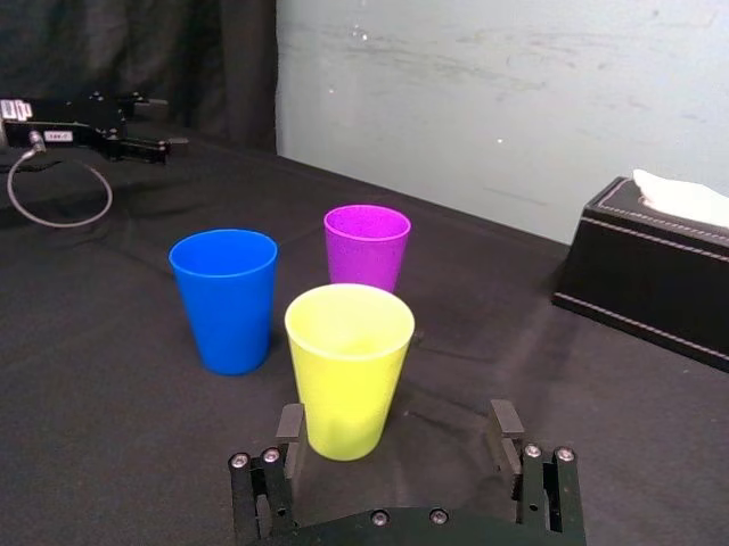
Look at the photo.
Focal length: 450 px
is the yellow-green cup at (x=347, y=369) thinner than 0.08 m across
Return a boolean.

true

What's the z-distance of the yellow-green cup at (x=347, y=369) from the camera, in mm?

The depth is 199 mm.

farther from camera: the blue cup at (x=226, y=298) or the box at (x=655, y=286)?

The box is farther.

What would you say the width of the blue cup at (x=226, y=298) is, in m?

Probably around 0.056 m.

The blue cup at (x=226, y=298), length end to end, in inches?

Around 3.7 in, longest side.

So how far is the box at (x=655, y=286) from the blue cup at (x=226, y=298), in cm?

Around 31.9 cm, point to point.

